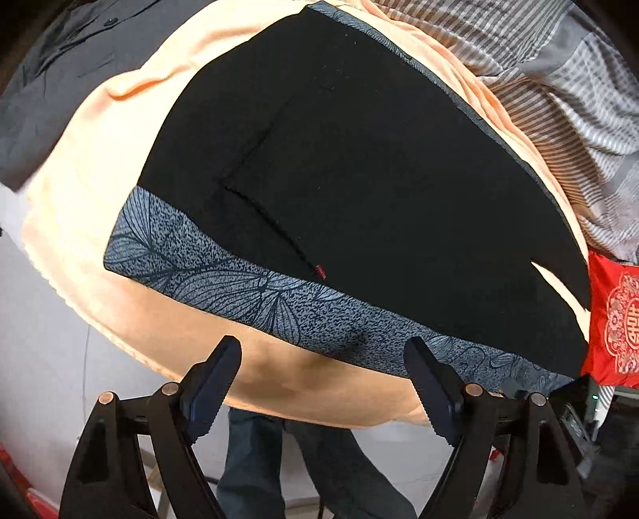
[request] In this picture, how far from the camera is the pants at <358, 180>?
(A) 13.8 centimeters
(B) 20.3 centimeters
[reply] (A)
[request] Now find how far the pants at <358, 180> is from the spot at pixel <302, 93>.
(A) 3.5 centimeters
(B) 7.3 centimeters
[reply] (B)
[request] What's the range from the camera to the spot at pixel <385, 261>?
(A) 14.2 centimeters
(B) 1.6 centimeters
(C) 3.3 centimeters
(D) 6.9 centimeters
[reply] (A)
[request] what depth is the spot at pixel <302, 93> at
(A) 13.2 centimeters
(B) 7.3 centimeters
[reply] (A)
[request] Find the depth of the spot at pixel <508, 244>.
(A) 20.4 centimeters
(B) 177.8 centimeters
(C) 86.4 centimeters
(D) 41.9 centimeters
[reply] (A)
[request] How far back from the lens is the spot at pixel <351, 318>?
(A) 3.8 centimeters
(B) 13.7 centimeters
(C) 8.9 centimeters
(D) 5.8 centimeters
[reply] (B)
